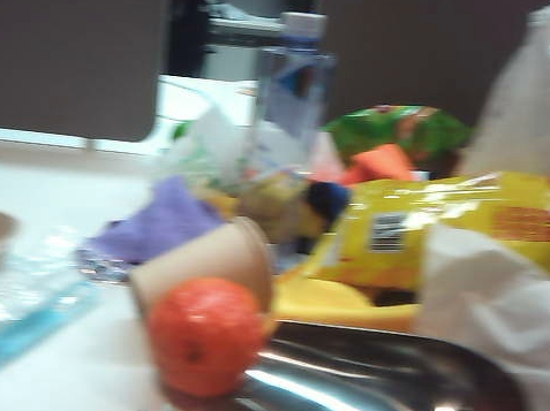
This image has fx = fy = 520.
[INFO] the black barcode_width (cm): 2.4
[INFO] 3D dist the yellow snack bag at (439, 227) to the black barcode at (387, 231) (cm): 4.0
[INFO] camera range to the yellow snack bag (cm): 38.6
